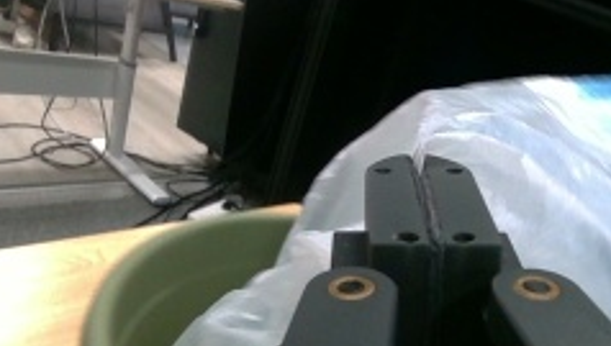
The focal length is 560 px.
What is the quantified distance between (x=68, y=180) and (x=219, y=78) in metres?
0.616

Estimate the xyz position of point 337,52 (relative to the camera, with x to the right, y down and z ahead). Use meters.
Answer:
(0.101, -0.356, 1.696)

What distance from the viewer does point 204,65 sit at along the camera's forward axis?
2.175 meters

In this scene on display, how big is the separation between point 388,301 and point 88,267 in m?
0.545

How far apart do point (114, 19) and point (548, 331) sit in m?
3.033

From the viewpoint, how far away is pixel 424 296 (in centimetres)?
8.4

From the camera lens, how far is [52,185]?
1.932 m

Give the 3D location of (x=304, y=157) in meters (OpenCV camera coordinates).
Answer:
(0.002, -0.046, 1.807)

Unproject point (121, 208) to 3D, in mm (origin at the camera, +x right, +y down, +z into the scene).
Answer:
(-593, 123, 1916)

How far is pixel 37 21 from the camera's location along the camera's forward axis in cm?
299.5

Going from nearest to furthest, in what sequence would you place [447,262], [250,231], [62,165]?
1. [447,262]
2. [250,231]
3. [62,165]

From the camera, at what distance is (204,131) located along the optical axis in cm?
219.3

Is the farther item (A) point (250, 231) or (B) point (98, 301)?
(A) point (250, 231)

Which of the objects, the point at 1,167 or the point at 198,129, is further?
the point at 198,129

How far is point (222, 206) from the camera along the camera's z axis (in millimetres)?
2073

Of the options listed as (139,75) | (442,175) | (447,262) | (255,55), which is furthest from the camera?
(139,75)

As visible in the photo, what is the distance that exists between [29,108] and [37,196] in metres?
0.725

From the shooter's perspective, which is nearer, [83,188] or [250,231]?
[250,231]

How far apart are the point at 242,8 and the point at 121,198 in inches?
29.64

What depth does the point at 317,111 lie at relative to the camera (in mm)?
1754

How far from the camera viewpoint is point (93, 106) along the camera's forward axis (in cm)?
262.6

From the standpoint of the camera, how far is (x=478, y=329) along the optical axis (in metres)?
0.084

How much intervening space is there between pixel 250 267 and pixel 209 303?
0.099 feet
